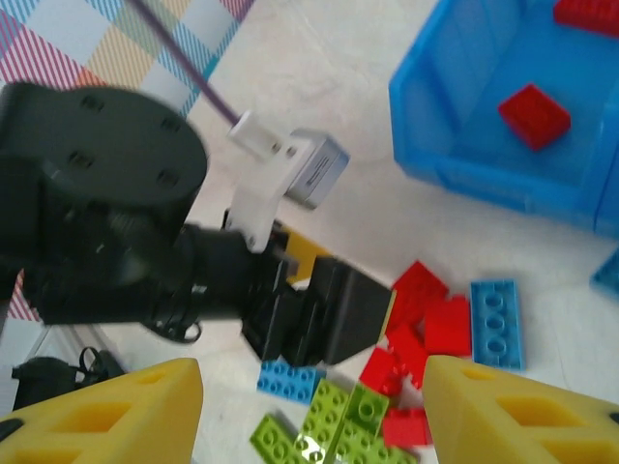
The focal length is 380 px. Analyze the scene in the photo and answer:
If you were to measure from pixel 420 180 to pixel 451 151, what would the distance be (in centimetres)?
4.9

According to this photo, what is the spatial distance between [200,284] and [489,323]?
0.206 meters

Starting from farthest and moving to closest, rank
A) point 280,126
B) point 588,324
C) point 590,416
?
point 280,126 > point 588,324 > point 590,416

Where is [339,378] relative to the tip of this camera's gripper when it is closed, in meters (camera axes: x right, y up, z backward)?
(0.030, -0.096, -0.250)

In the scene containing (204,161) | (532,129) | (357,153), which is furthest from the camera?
(357,153)

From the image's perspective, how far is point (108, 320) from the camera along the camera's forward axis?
18.4 cm

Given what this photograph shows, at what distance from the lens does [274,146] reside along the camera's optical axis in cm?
23.0

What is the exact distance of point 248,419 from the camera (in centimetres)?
38.2

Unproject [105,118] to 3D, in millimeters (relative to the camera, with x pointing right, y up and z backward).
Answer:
(-71, 41, -134)

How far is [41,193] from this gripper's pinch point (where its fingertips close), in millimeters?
102

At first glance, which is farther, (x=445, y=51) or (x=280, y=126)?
(x=280, y=126)

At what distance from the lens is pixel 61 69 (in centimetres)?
59.3

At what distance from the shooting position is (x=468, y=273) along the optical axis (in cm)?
31.5

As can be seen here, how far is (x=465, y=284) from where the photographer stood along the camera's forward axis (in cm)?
31.3

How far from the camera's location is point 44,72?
578 mm

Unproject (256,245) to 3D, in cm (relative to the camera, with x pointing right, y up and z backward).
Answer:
(-2.8, -0.7, -22.1)

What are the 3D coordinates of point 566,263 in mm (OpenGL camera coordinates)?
(193, -22, -278)

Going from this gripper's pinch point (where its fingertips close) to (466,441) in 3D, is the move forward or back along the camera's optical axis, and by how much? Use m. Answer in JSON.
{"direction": "back", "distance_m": 0.023}

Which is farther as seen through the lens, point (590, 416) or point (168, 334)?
point (168, 334)

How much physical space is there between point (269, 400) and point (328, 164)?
262 mm

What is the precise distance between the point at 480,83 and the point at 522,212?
147mm

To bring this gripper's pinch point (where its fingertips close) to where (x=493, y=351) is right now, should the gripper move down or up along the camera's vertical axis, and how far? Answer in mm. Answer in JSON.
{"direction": "down", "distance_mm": 48}

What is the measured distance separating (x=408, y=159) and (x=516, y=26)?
189 mm

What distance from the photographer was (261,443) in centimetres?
35.4

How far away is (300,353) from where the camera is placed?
0.213m

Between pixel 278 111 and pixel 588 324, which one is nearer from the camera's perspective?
pixel 588 324

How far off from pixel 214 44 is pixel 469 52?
581 millimetres
